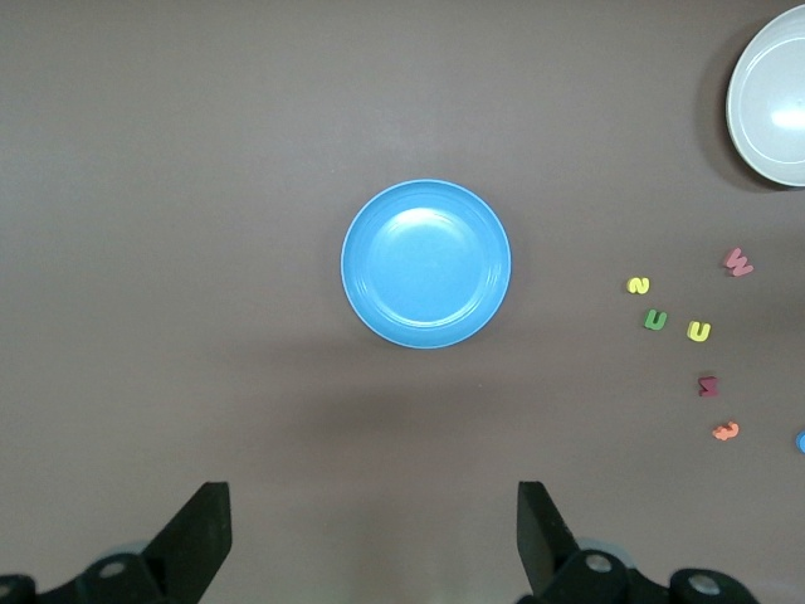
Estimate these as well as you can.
The breadth of the blue plate @ [427, 263] is about 20 centimetres.
Measured from the camera, the blue plate @ [427, 263] is 59 centimetres away.
